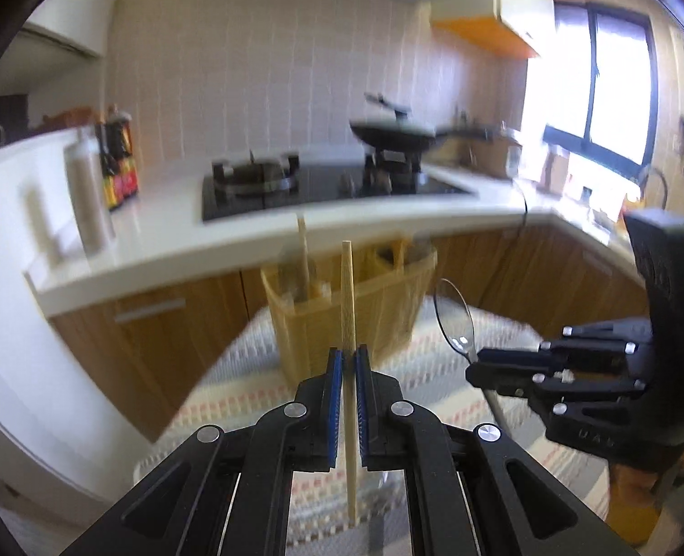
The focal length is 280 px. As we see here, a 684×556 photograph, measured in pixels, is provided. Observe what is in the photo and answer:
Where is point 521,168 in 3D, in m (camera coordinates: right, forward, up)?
(0.996, 1.233, 0.619)

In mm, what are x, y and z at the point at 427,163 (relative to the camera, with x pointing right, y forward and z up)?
(365, 1096, 500)

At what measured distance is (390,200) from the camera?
22.89 inches

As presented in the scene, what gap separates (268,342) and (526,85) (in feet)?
5.27

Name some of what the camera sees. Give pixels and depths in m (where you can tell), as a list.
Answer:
- striped tablecloth (440, 376): 0.335 m
- single chopstick (347, 304)

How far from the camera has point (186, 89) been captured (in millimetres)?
626

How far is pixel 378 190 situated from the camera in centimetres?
63.4

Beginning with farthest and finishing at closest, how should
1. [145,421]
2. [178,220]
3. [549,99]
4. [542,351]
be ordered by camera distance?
[549,99]
[145,421]
[178,220]
[542,351]

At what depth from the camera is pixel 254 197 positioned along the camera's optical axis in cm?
54.6

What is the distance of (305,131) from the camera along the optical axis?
35.18 inches

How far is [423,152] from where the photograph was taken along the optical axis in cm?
72.7

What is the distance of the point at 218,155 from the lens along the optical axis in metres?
0.80

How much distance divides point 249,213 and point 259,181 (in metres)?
0.18

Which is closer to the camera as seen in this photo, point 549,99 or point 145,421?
point 145,421

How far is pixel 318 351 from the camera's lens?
0.27m

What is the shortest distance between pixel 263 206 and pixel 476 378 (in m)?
0.47

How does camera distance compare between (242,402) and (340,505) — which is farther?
(242,402)

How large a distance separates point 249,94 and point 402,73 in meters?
0.61
